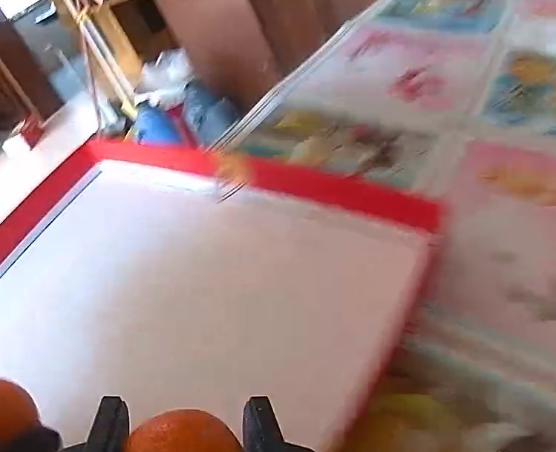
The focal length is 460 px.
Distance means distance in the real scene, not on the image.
line length point (39,218) to point (368,127):
23.0 centimeters
viewer distance to point (306,260):
20.9 centimeters
Distance (point (87,303), point (522,196)):
23.4 centimeters
